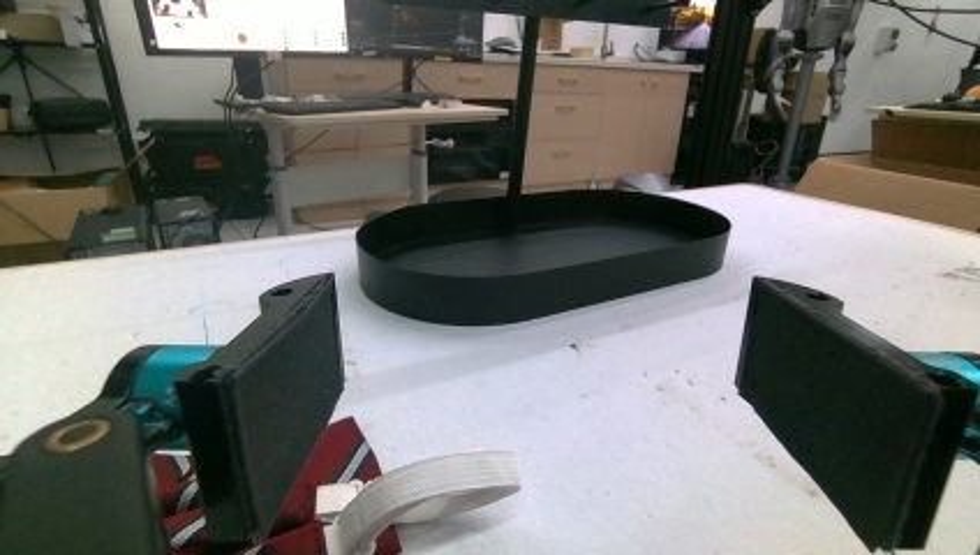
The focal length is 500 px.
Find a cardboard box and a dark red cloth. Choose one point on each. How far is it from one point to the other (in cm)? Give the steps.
Cardboard box: pixel (923, 142), depth ~ 168.2 cm
Dark red cloth: pixel (340, 461), depth ~ 18.0 cm
Offset across the image ~ 160.6 cm
Depth offset = 168.2 - 18.0 = 150.2 cm
Straight-line distance = sqrt(offset across the image**2 + depth offset**2) = sqrt(160.6**2 + 150.2**2) = 219.9 cm
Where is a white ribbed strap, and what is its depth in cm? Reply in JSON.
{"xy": [437, 489], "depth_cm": 13.7}
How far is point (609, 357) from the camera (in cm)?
26.0
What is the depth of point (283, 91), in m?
2.317
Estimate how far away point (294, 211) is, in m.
2.686
